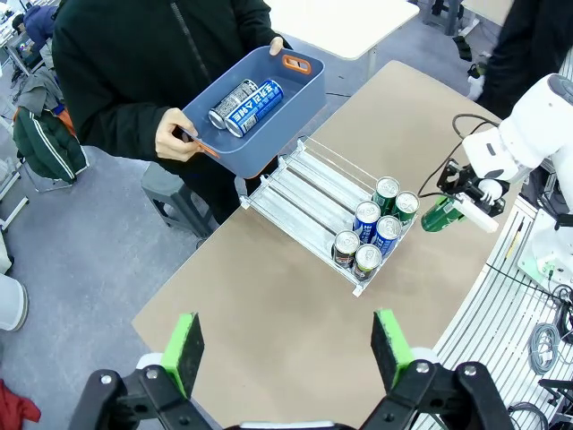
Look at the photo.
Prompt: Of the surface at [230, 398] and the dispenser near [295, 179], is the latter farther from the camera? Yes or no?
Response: Yes

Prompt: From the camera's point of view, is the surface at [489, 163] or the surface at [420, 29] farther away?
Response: The surface at [420, 29]

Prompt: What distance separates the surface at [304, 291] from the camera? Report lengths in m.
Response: 0.733 m

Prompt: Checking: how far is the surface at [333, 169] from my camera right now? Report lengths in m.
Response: 0.859 m

